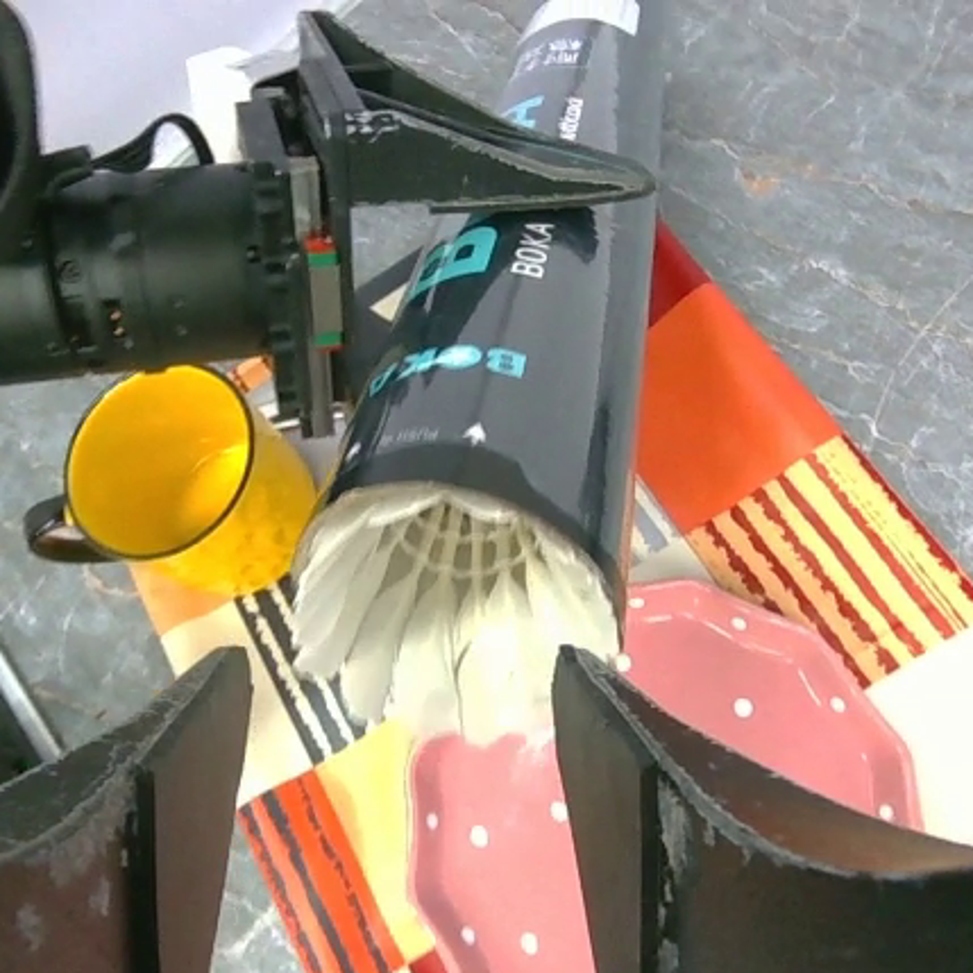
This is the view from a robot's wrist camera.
For alignment with the dark cylindrical tube near column 520, row 295, the direction of travel is right.
To center on the white feathered shuttlecock near column 454, row 593, the arm must translate right.
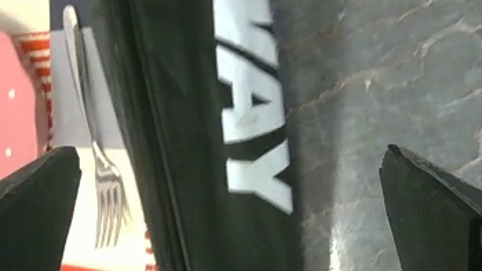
For alignment with the bag near column 200, row 29, the direction of travel is left.
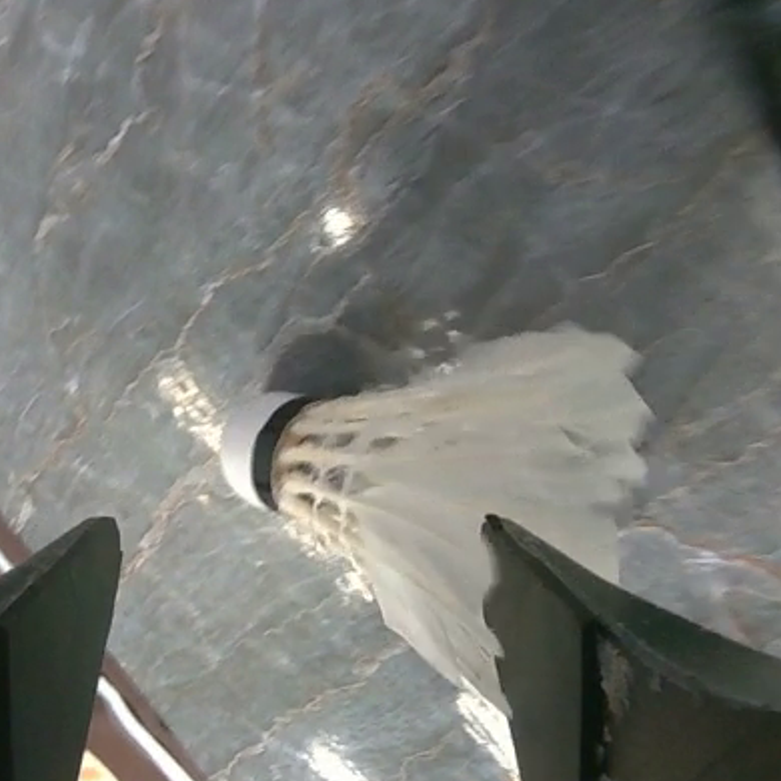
For alignment with the shuttlecock near column 453, row 473, the direction of travel is right.
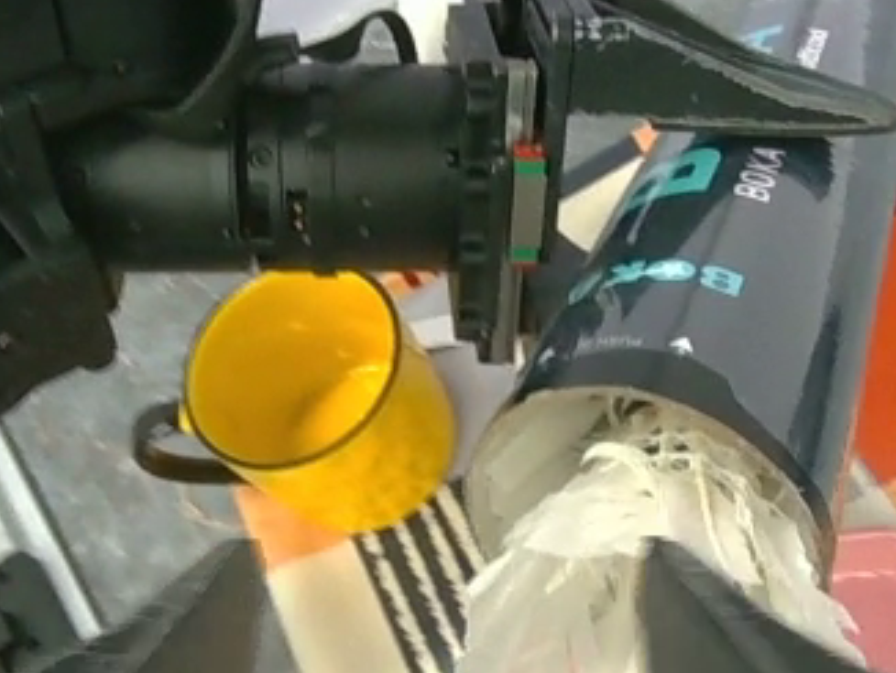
For alignment with the long dark glossy cylindrical tube near column 759, row 223, the direction of travel is right.
